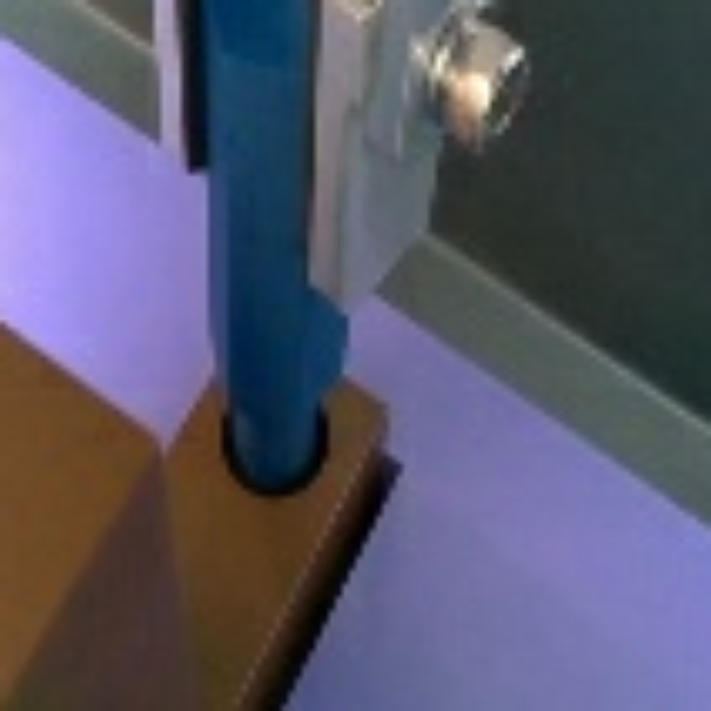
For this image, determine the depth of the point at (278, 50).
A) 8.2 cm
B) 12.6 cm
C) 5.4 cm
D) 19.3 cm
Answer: B
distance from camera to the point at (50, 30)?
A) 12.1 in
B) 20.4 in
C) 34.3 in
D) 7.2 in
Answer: A
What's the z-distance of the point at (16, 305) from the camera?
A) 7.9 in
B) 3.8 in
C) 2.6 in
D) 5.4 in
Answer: A
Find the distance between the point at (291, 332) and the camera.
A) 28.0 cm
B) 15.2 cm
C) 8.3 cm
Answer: B
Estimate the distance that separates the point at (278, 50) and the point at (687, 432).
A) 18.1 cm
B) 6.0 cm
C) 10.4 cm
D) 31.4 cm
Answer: A
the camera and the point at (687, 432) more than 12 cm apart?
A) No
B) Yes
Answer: B
